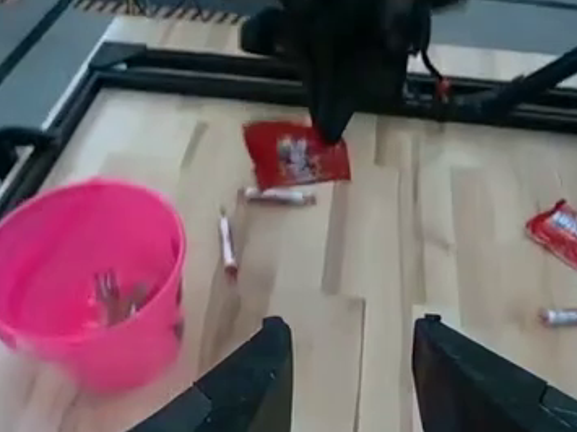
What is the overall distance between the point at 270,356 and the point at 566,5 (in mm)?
3033

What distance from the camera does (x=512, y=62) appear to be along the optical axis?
0.739 metres

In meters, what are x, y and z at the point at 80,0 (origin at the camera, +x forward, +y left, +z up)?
(2.654, 1.011, 1.044)

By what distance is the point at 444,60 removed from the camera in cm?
74.0

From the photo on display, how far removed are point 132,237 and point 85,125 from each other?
0.258 meters

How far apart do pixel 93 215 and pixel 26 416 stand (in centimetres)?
16.8

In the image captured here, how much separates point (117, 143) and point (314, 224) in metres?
0.259

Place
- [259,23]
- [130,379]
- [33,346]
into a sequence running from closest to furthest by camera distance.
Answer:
[33,346] < [259,23] < [130,379]

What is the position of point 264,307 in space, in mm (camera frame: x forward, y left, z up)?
(481, 22, -85)

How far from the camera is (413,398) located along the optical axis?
1.385ft

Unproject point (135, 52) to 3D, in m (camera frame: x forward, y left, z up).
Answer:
(0.729, 0.205, 0.219)

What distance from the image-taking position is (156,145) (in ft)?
2.067

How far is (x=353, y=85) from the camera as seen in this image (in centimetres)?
32.7

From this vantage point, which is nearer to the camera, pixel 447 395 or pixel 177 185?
pixel 447 395

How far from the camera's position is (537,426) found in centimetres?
6.1

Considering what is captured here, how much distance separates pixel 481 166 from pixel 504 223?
88 millimetres

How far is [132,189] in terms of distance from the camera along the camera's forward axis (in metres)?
0.420

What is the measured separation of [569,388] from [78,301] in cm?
43.0

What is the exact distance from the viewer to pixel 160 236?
0.436 meters

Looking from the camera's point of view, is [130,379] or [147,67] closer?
[130,379]

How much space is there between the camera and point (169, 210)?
0.404 m

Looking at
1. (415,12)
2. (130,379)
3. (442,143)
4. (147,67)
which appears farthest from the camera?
(147,67)

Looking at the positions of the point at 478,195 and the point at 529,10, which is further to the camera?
the point at 529,10
